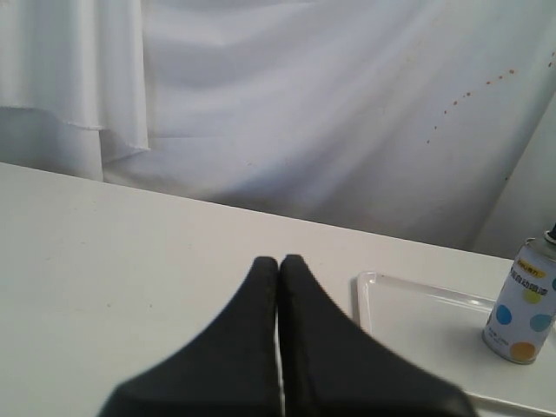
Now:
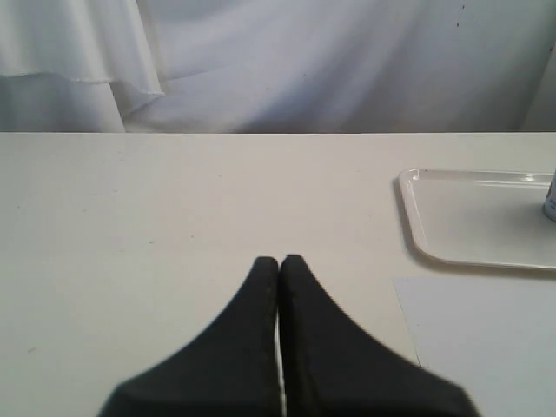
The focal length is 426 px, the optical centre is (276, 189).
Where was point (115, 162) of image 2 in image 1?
[89, 211]
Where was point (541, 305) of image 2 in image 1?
out of view
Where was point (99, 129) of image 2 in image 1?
[79, 174]
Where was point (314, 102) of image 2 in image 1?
[291, 185]
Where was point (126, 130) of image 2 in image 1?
[105, 179]
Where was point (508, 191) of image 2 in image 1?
[454, 310]
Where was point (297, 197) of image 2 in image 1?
hidden
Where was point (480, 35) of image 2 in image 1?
[447, 156]
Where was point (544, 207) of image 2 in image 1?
[483, 333]
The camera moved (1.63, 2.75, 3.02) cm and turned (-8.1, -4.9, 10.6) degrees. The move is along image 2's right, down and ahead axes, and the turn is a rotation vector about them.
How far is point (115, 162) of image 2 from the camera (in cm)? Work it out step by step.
Match in image 1: (89, 211)
Lens distortion: small
Without the rotation = (89, 211) rotated by (8.1, 4.9, -10.6) degrees = (133, 181)
Parallax in y = 181 − 162 = 19 px
Pixels from centre = 181 − 189 = -8 px
Depth = (focal length × move down − pixels from centre × move ahead) / parallax = (426 × 2.75 − (-8) × 3.02) / 19 = (1171.5 − (-24.16)) / 19 = 1195.66 / 19 = 62.9 cm
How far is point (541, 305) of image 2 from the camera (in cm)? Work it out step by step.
Match in image 1: out of view, so can't triangulate
Depth ≈ 36.8 cm
